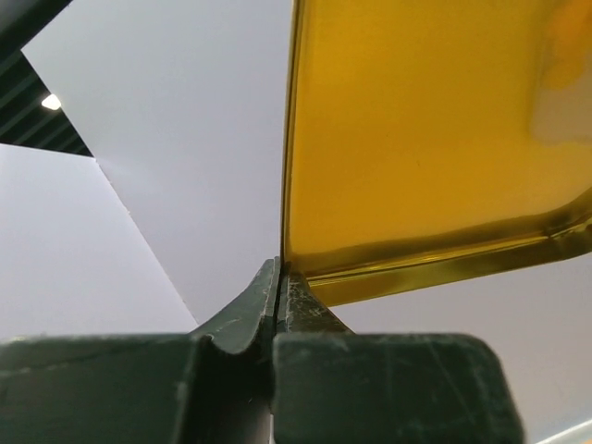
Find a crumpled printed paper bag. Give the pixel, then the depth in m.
I don't see any crumpled printed paper bag in this image.
Give a pixel on the gold underside, and its distance along the optical axis in m.
(435, 129), 0.151m
Can you tell if point (541, 376) is more than 0.28m away from the camera? Yes or no?
yes
